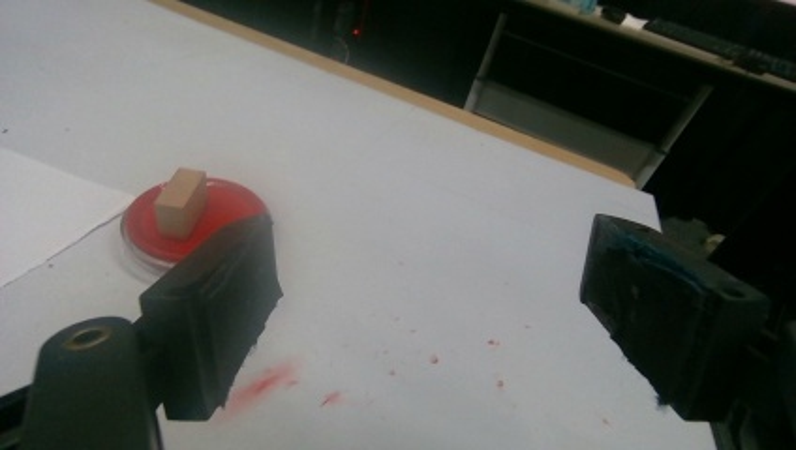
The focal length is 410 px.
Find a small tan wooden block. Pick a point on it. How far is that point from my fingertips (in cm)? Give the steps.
Where the fingertips would meet: pixel (429, 248), depth: about 11.2 cm
Small tan wooden block: pixel (181, 201), depth: about 21.1 cm
Forward = object depth - fingertip depth = 21.1 - 11.2 = 9.9 cm
Right of the fingertips: about -12.1 cm
Down from the fingertips: about -1.9 cm
Distance = sqrt(forward^2 + right^2 + down^2) = sqrt(9.9^2 + (-12.1)^2 + (-1.9)^2) = 15.7 cm
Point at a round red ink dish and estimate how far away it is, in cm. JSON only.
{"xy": [233, 203], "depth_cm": 25.3}
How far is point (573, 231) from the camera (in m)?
0.35
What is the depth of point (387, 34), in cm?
180.6
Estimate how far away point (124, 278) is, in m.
0.21
